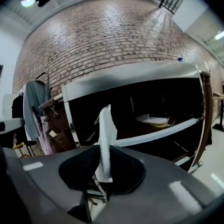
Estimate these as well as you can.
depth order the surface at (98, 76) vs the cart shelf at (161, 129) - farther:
the cart shelf at (161, 129)
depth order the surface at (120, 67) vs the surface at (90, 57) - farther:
the surface at (90, 57)
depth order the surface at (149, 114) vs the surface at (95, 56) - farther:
the surface at (95, 56)
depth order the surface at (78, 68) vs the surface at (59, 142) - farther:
the surface at (78, 68)
